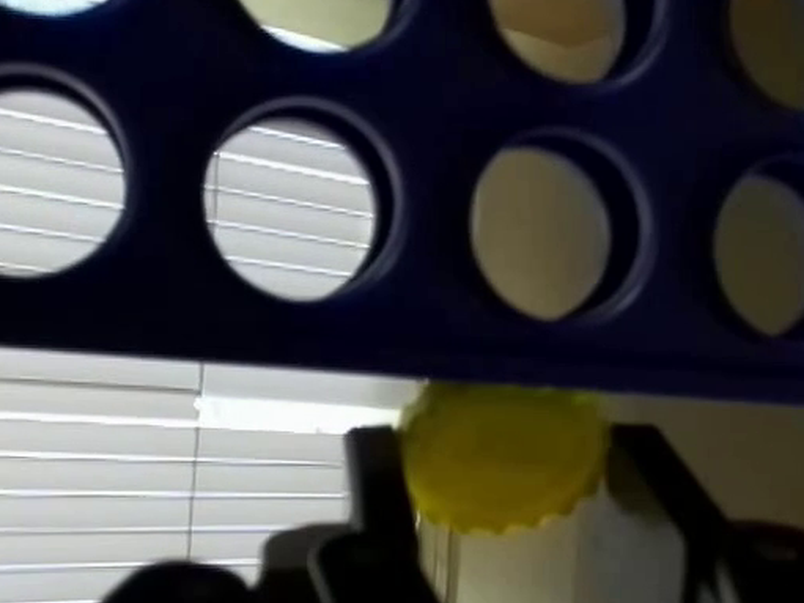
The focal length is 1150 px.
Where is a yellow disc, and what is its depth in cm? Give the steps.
Pixel: (501, 443)
Endpoints: (498, 532), (506, 387)
Span in the image = sqrt((506 - 498)^2 + (532 - 387)^2) = 145 px
Physical span ≈ 2.1 cm
Distance = focal length * physical span / span in the image = 1150 * 2.1 / 145 = 16.7 cm
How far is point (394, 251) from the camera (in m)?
0.155
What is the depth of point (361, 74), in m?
0.154
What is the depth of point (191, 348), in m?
0.148
